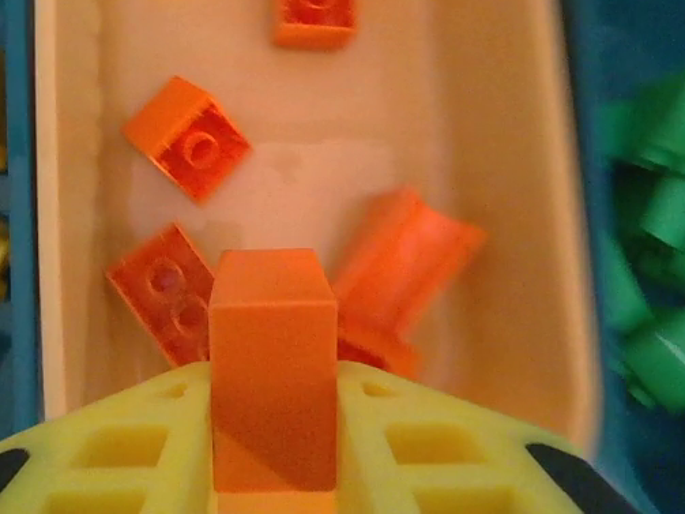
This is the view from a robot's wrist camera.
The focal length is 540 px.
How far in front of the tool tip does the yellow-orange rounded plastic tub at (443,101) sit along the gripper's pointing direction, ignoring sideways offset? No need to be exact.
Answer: 6 in.
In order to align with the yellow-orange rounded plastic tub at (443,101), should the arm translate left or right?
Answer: Right.
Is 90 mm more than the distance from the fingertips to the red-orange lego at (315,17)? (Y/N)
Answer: N.
